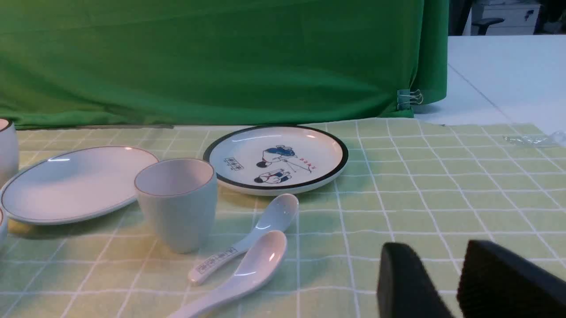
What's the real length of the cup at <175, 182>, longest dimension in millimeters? 92 mm
